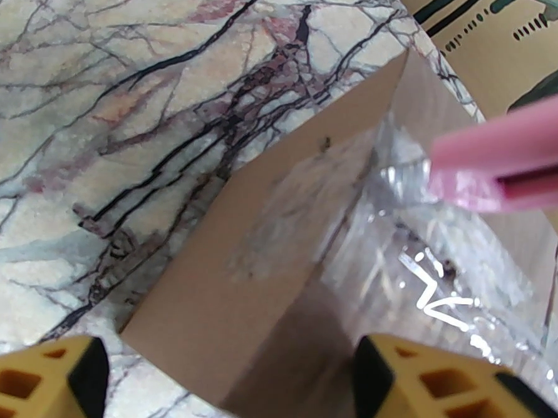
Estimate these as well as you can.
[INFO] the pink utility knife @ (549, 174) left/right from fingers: Right 5.8 cm.
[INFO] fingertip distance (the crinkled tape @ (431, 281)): 6.2 cm.
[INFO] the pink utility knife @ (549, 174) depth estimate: 5.4 cm.
